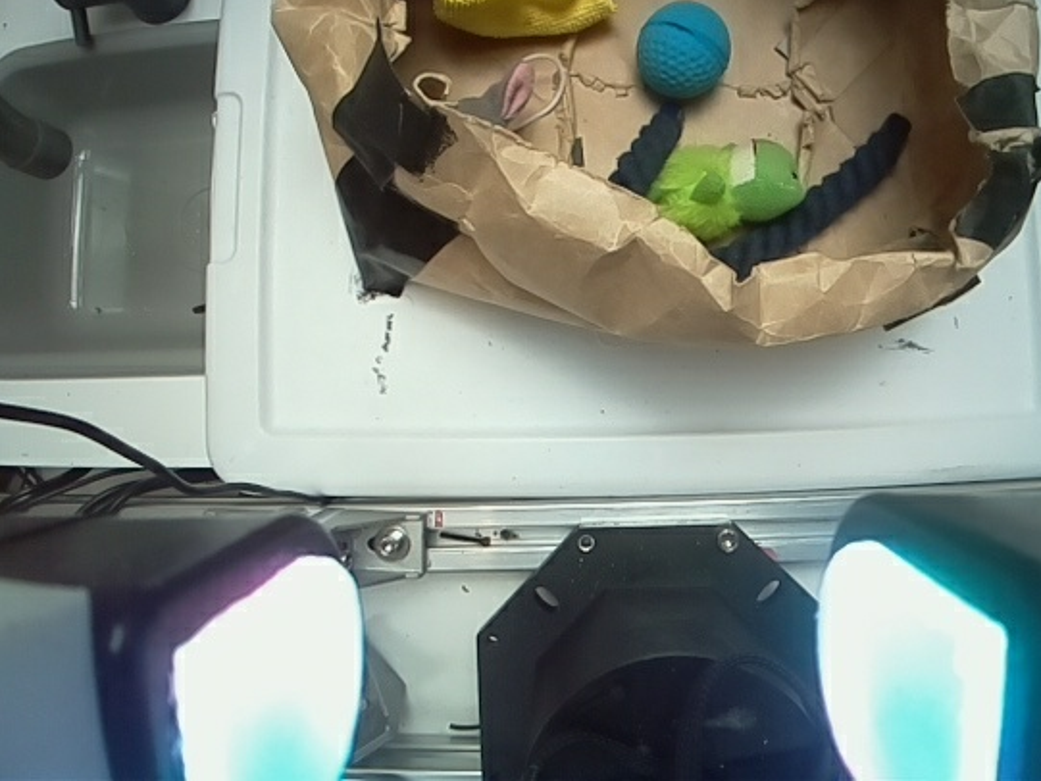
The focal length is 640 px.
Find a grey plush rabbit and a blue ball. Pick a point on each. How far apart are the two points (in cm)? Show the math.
Grey plush rabbit: at (501, 97), depth: about 28.5 cm
Blue ball: at (682, 47), depth: about 26.5 cm
Difference in the image plane: about 8.0 cm
Depth difference = 28.5 - 26.5 = 2.0 cm
Straight-line distance = sqrt(difference in the image plane^2 + depth difference^2) = sqrt(8.0^2 + 2.0^2) = 8.2 cm
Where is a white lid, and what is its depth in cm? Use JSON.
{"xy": [620, 416], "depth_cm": 28.5}
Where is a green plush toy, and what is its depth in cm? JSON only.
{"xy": [726, 191], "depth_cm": 26.3}
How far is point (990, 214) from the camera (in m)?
0.200
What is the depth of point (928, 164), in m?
0.282
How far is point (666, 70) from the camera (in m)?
0.270
